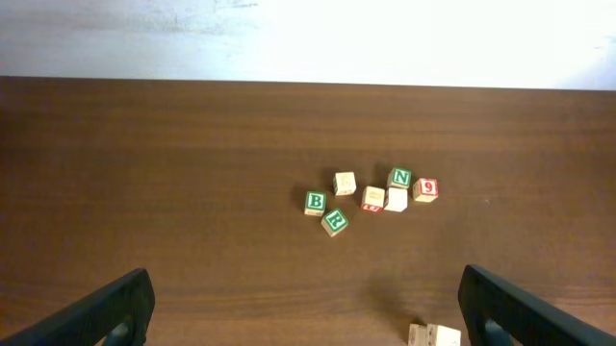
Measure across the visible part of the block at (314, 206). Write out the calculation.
True span ≈ 3.6 cm
Opposite edges: (314, 215), (316, 192)
Span in pixels = sqrt((316 - 314)^2 + (215 - 192)^2) = 23 px
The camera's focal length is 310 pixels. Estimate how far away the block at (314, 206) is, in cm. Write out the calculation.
Depth = focal length * true span / span in pixels = 310 * 3.6 / 23 = 48.5 cm
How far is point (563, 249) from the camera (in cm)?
52.8
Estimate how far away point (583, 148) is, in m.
0.616
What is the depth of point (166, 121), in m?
0.564
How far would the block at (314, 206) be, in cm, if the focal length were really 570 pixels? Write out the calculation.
Depth = focal length * true span / span in pixels = 570 * 3.6 / 23 = 89.2 cm
